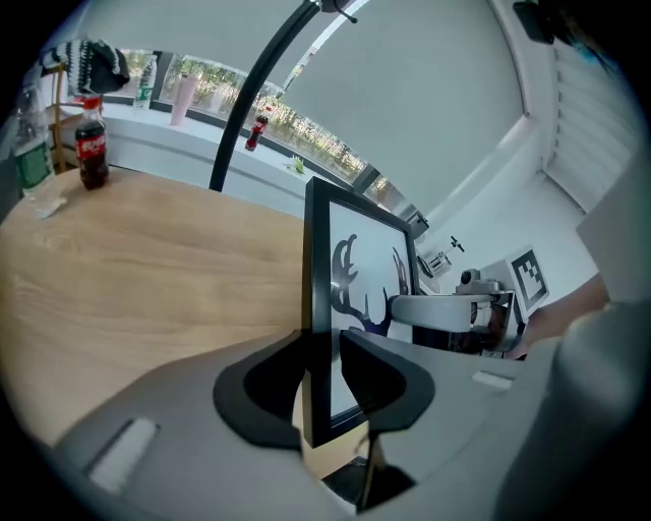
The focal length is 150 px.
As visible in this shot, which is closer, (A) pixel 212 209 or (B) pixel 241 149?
(A) pixel 212 209

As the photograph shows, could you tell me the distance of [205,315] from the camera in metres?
0.153

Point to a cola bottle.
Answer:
[91,153]

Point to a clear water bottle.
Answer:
(32, 153)

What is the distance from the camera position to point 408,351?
6.0 centimetres

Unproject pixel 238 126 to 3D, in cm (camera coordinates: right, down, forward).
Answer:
(-24.8, -38.0, 32.5)

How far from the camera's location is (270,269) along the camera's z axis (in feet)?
0.833

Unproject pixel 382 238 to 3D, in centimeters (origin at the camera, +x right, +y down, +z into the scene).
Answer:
(5.5, -1.9, 14.0)

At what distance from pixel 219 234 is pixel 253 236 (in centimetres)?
6.3

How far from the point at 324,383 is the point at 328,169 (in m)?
1.270

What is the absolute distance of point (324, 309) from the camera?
10.4cm

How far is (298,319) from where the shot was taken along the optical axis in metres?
0.227

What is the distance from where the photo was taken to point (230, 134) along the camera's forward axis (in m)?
0.330

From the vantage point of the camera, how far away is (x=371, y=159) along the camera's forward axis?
96.0 centimetres

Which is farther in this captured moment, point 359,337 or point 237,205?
point 237,205

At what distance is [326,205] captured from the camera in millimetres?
119

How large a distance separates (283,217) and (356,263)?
293 millimetres

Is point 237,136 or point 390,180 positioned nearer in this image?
point 237,136

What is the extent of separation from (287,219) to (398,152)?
1.083 metres
